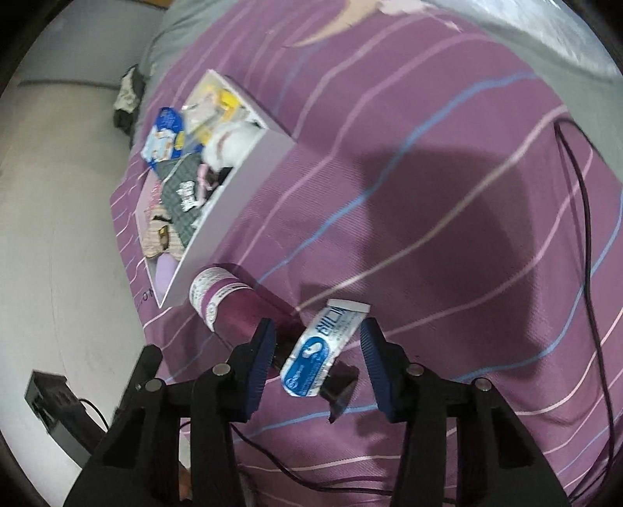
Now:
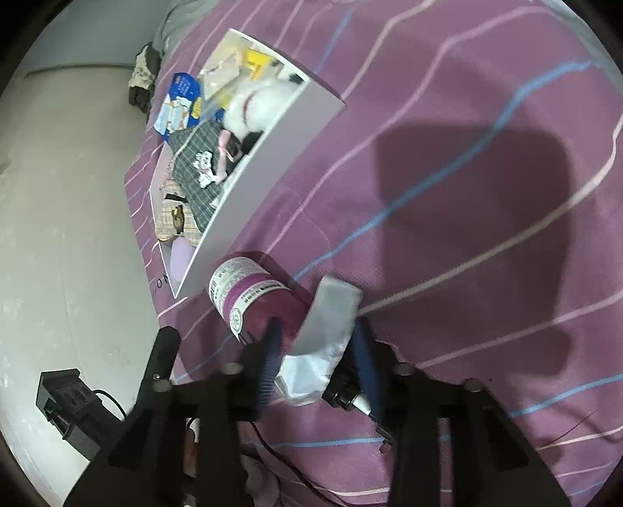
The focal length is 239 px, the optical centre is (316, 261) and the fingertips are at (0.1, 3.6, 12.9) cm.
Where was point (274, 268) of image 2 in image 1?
[244, 275]
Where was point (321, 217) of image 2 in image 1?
[278, 234]
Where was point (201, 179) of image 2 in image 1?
[184, 204]
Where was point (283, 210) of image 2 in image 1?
[250, 229]
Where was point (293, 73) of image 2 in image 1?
[255, 120]
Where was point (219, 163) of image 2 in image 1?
[199, 191]
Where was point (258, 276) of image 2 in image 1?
[231, 280]
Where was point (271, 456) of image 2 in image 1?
[248, 447]
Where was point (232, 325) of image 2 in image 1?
[208, 318]
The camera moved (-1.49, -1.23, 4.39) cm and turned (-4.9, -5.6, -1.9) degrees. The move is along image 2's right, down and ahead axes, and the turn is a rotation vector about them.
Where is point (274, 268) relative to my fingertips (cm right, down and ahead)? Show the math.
In image 1: (244, 275)
Lens distortion: too large to triangulate
Estimated depth: about 18.9 cm
Right of the camera = (x - centre x) * depth / focal length = (274 - 316) * 18.9 / 239 = -3.3 cm
Down from the camera = (y - centre y) * depth / focal length = (268 - 261) * 18.9 / 239 = 0.6 cm
From the fingertips = (right, down, depth) - fingertips = (-3.3, 0.6, 18.9) - (0.1, 3.6, 12.9) = (-3.4, -3.0, 6.0) cm
Between the fingers? no
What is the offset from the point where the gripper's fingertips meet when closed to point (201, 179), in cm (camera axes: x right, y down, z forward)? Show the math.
In image 1: (184, 204)
Lens distortion: too large to triangulate
Estimated depth: about 17.4 cm
Right of the camera: about -9.6 cm
Down from the camera: about -6.9 cm
From the fingertips = (right, down, depth) - fingertips = (-9.6, -6.9, 17.4) - (0.1, 3.6, 12.9) = (-9.7, -10.5, 4.5) cm
Between the fingers? no
